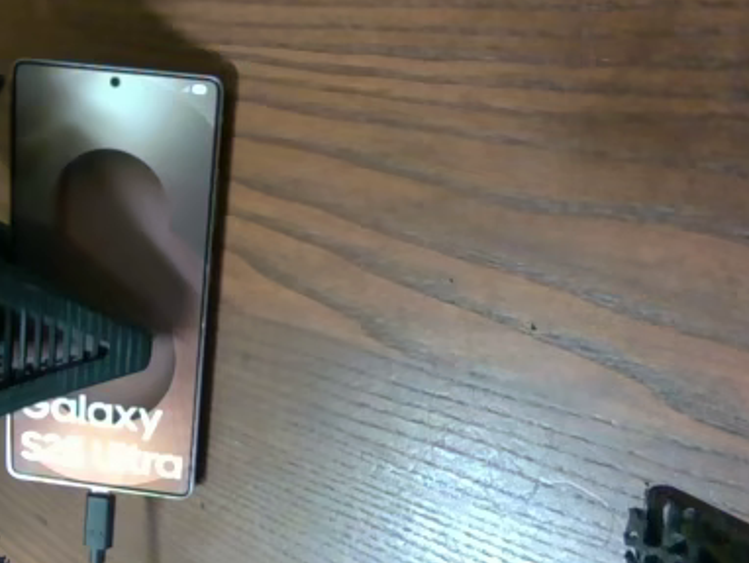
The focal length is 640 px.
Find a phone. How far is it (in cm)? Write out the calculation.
Position in the image: (116, 126)
Opposite edges: (94, 487), (119, 68)
Size in pixels = √((119 − 94)² + (487 − 68)²) = 420 px
Real size ≈ 16.2 cm
Distance = focal length × real size / size in pixels = 640 × 16.2 / 420 = 24.7 cm
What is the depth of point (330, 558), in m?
0.230
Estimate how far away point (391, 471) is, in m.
0.211
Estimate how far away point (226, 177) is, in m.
0.232
